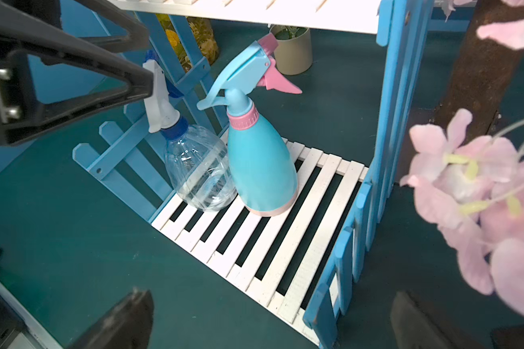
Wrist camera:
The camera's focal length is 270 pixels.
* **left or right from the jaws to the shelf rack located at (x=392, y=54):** right
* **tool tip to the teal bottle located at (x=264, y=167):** 22 centimetres
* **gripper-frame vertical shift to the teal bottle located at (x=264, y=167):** 5 centimetres down
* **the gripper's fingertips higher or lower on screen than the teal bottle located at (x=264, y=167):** lower
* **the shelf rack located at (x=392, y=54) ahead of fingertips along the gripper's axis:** 8 centimetres
